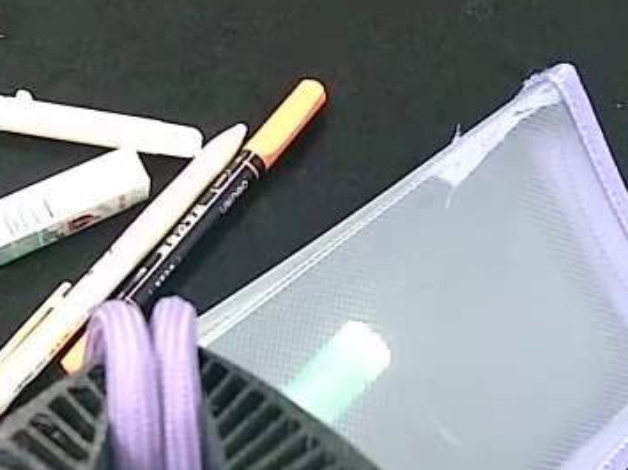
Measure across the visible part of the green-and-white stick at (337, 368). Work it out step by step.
Physical span ≈ 2.1 cm
Opposite edges: (317, 350), (364, 393)
Span in the image = √((364 - 317)² + (393 - 350)²) = 64 px
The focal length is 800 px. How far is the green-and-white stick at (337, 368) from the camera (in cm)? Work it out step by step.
Distance = focal length × physical span / span in the image = 800 × 2.1 / 64 = 26.2 cm
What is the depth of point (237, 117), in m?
0.302
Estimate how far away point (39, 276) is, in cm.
27.5
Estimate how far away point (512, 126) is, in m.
0.311
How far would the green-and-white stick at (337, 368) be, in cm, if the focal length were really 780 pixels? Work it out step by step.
Distance = focal length × physical span / span in the image = 780 × 2.1 / 64 = 25.6 cm
